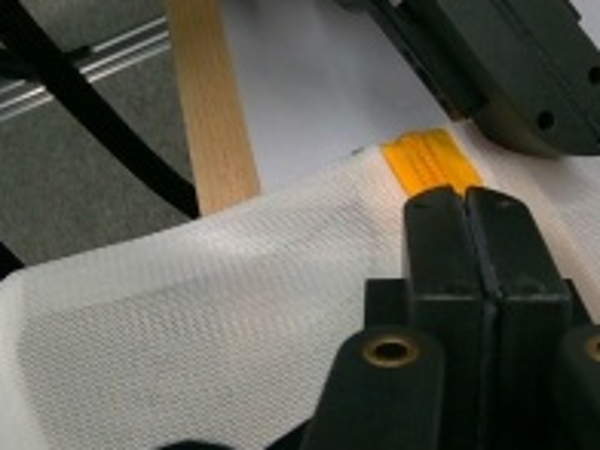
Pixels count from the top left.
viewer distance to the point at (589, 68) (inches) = 3.9
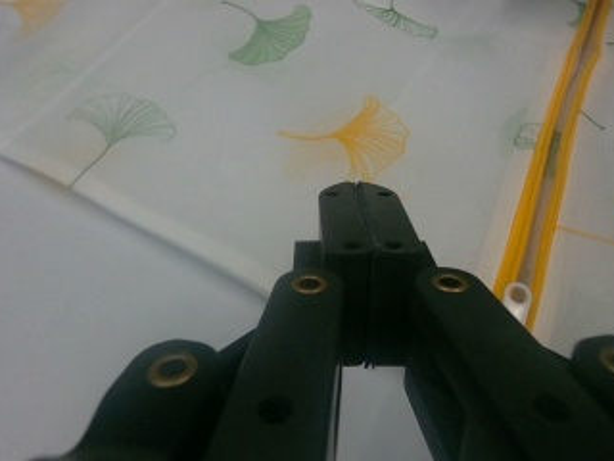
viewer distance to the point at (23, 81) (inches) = 9.3
